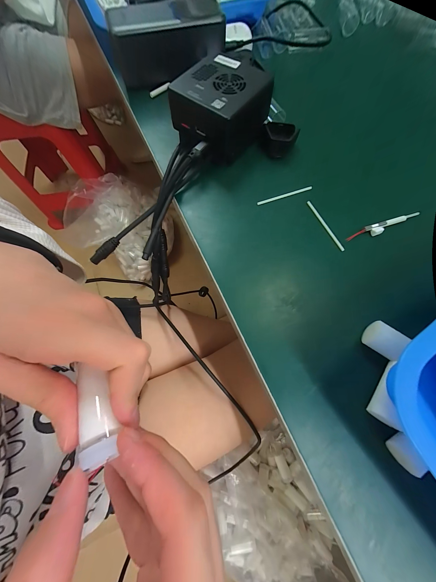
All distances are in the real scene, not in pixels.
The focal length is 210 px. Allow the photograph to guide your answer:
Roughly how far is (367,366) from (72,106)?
0.918 meters

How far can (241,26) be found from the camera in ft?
0.891

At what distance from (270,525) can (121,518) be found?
45.7 cm

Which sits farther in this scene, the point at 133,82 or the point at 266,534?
the point at 266,534

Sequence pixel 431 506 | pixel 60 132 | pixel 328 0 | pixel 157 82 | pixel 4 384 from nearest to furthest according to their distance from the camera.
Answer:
pixel 4 384, pixel 431 506, pixel 157 82, pixel 328 0, pixel 60 132

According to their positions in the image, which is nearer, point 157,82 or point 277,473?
point 157,82

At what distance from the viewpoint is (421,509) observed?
0.445 feet

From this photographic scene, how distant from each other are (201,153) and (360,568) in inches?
12.64

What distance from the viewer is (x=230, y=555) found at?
1.299 ft

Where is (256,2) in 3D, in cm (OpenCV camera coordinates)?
(5.2, -39.0, 28.0)

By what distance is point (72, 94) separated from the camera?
0.580 meters

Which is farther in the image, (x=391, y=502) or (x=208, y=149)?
(x=208, y=149)

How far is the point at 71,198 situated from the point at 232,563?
3.627 feet

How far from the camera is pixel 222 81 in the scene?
0.624ft

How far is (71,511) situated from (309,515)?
1.753 ft

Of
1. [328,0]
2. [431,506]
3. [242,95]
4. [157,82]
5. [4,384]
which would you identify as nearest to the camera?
[4,384]

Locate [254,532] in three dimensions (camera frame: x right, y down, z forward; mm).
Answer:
(73, 479, 412)

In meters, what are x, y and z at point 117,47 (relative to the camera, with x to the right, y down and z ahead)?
(-0.113, -0.274, 0.234)

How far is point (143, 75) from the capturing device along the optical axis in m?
0.251

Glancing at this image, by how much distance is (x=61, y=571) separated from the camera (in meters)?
0.068

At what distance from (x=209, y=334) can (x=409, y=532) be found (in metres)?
0.281

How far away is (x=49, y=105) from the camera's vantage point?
1.922ft

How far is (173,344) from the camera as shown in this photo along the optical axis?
34.6 centimetres
